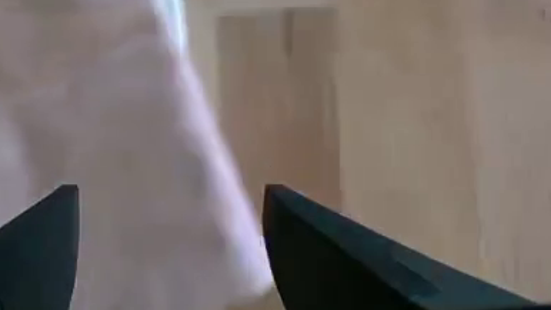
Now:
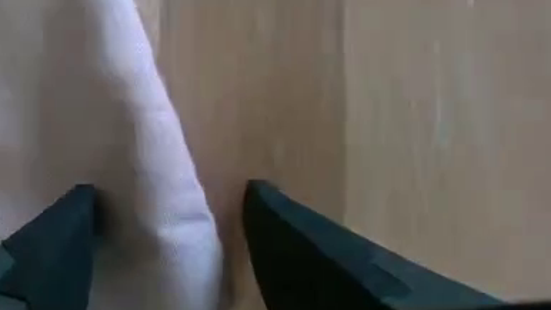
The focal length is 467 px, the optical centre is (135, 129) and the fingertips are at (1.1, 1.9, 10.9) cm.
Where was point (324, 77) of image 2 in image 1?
[324, 143]
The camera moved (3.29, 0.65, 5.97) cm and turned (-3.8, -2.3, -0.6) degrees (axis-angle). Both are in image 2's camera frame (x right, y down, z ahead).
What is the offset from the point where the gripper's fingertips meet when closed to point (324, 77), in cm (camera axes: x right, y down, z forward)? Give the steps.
Match in image 1: (324, 143)
Lens distortion: small
With the camera's turn undone = (324, 143) rotated by (3.8, 2.3, 0.6) degrees = (346, 114)
Parallax in y = 114 - 77 = 37 px
Pixels from centre = 114 - 129 = -15 px
Depth = (focal length * move down - pixels from centre * move ahead) / parallax = (467 * 0.65 - (-15) * 5.97) / 37 = (303.55 - (-89.55)) / 37 = 393.1 / 37 = 10.6 cm
Right of the camera = (x - centre x) * depth / focal length = (324 - 135) * 10.6 / 467 = 4.3 cm
Down from the camera = (y - centre y) * depth / focal length = (77 - 129) * 10.6 / 467 = -1.2 cm
Offset = (right, down, depth) - fingertips = (4.3, -1.2, 10.6) - (1.1, 1.9, 10.9) = (3.2, -3.1, -0.3) cm
Between the fingers? no
